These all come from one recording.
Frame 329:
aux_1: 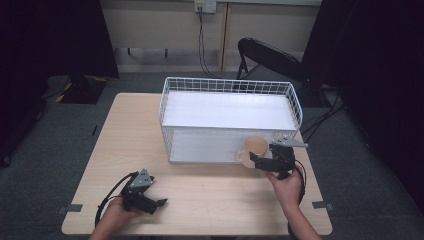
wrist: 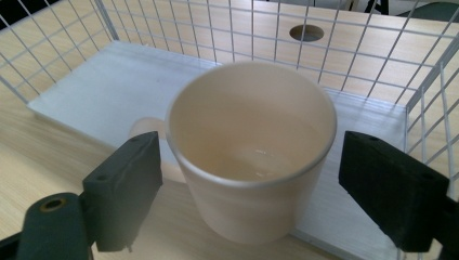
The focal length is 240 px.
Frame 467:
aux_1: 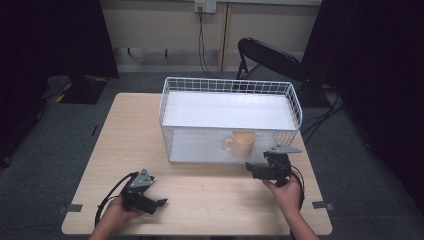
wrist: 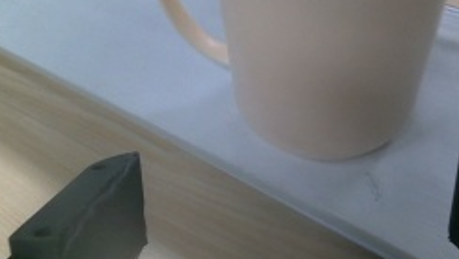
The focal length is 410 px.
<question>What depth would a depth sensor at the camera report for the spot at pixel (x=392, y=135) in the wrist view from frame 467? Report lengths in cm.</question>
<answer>About 17.4 centimeters.</answer>
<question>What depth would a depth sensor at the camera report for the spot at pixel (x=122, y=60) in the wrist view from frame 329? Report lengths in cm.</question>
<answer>About 32.6 centimeters.</answer>
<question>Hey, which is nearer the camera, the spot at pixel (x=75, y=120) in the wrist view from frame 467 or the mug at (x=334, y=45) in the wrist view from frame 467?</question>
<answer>The mug at (x=334, y=45) in the wrist view from frame 467.</answer>
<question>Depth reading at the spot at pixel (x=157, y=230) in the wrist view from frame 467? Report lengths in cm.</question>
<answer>About 18.8 centimeters.</answer>
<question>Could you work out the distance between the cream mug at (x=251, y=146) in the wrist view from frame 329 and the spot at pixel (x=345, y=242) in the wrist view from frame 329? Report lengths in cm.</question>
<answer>About 9.2 centimeters.</answer>
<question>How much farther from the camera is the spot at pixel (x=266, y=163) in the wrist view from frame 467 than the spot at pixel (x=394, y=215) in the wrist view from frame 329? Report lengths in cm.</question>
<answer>10.8 centimeters.</answer>
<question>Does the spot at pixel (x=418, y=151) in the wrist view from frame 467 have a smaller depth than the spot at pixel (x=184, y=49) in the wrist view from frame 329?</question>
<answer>Yes.</answer>
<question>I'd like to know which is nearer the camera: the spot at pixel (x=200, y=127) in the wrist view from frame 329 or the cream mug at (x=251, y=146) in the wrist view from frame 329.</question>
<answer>The spot at pixel (x=200, y=127) in the wrist view from frame 329.</answer>
